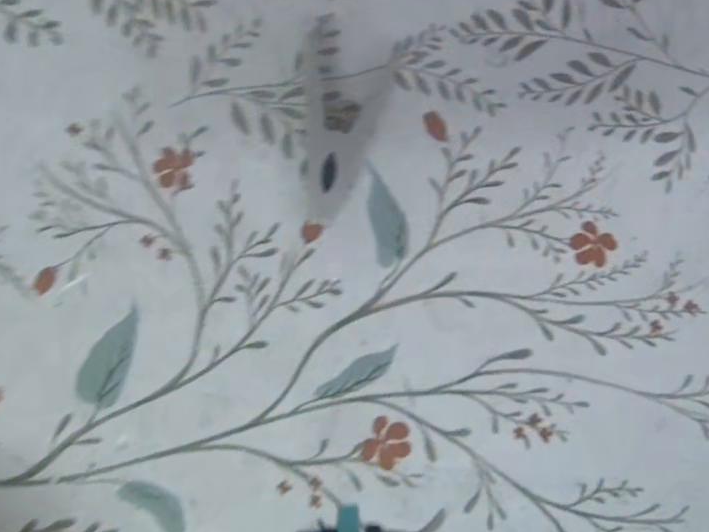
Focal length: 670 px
depth of the desk at [647, 123]
Measure in cm. Number only.
Answer: 22.3
Could you estimate how far pixel [645, 26] is from the camera in cm? Number only.
Answer: 22.1
Between pixel [540, 76] and the desk at [647, 123], how far is it in cm? Number only.
Answer: 3.9
Estimate how far from the lens pixel [540, 76] is. Measure in cm. Number only.
Answer: 21.9
